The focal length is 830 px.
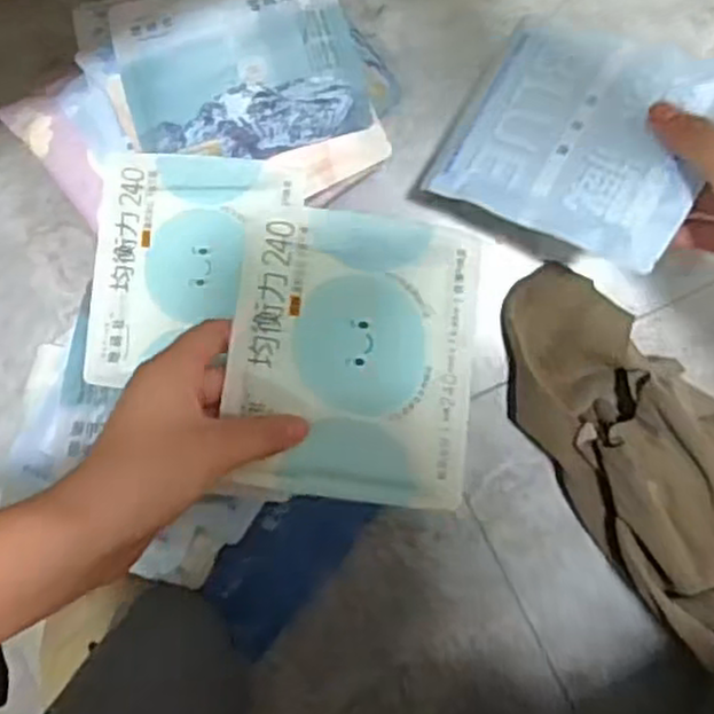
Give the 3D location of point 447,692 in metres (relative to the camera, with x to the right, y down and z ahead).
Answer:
(0.050, 0.193, 0.530)

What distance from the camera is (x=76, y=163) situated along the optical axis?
1.525 feet

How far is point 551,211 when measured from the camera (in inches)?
16.10

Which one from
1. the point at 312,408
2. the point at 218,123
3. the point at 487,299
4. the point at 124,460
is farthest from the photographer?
the point at 487,299

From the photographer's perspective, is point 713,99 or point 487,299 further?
point 487,299

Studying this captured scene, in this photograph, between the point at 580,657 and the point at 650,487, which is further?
the point at 580,657

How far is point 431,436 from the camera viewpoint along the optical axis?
0.399 m

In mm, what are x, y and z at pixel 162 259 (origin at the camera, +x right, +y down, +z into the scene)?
(-110, -55, 453)

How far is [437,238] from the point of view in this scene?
1.326 feet

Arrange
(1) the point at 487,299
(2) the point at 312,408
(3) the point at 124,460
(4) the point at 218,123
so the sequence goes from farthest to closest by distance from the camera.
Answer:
(1) the point at 487,299 → (4) the point at 218,123 → (2) the point at 312,408 → (3) the point at 124,460

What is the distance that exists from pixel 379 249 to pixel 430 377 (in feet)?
0.212

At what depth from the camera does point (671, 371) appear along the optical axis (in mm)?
487

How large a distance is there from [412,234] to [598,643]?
0.281 meters

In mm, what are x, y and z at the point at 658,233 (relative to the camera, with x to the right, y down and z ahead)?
(137, -59, 394)

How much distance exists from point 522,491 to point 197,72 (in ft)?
1.016

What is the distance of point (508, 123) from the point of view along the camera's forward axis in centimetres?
42.8

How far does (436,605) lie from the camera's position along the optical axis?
0.532 m

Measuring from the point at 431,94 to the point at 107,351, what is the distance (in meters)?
0.247

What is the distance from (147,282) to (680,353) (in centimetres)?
30.9

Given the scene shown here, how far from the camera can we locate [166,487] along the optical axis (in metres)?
0.328

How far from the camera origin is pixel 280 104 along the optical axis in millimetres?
450

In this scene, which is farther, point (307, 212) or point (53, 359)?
point (53, 359)

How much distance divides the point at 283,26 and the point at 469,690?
401 millimetres
